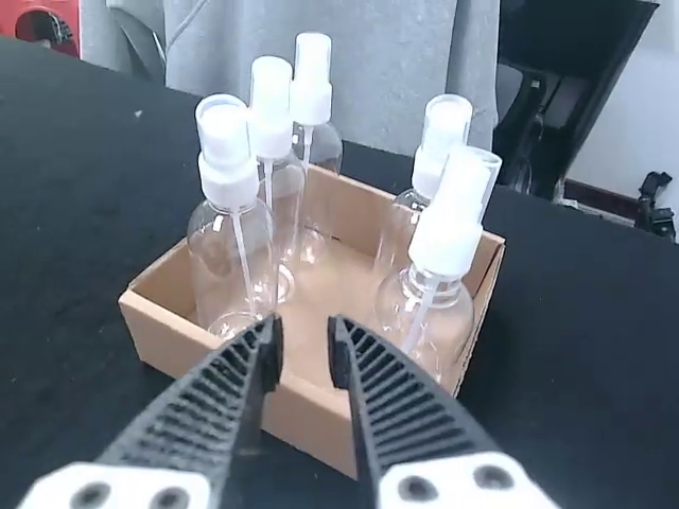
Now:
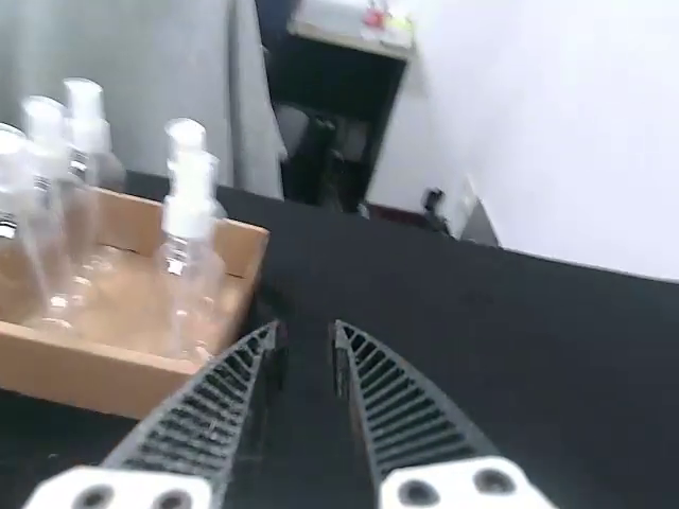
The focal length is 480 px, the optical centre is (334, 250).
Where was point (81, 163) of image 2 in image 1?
[297, 136]
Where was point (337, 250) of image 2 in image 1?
[587, 275]
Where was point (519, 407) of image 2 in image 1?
out of view
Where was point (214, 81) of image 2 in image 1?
[439, 34]
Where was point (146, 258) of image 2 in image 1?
[351, 250]
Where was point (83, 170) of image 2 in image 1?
[297, 143]
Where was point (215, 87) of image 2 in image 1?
[439, 41]
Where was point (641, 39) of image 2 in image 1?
out of view
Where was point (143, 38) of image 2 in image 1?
out of view
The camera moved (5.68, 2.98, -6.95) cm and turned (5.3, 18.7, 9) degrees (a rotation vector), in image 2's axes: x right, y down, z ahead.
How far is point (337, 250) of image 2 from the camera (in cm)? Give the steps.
In image 1: (587, 275)
Lens distortion: small
Corrected for the turn = (587, 275) rotated by (-5.3, -18.7, -9) degrees = (416, 291)
Shift in x = 416 − 337 = 79 px
Pixels from centre = 416 − 334 = 82 px
Depth = (focal length × move right − pixels from centre × move ahead) / shift = (480 × 5.68 − 82 × (-6.95)) / 79 = (2726.4 − (-569.9)) / 79 = 3296.3 / 79 = 41.7 cm
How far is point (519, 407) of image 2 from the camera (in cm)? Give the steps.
In image 1: out of view, so can't triangulate
Depth ≈ 32.1 cm
